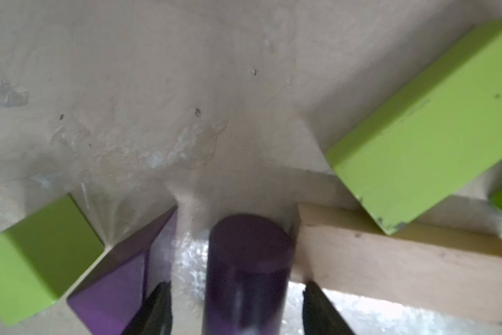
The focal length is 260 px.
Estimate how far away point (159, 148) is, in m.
0.103
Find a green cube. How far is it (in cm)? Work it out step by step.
Pixel: (26, 266)
Opposite edges: (12, 226), (59, 298)
Size in the image = √((59 − 12)² + (298 − 226)²) = 86 px
Physical size ≈ 2.9 cm
Depth = focal length × physical size / size in the image = 260 × 2.9 / 86 = 8.8 cm
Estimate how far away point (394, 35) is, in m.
0.082
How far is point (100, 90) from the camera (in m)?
0.101
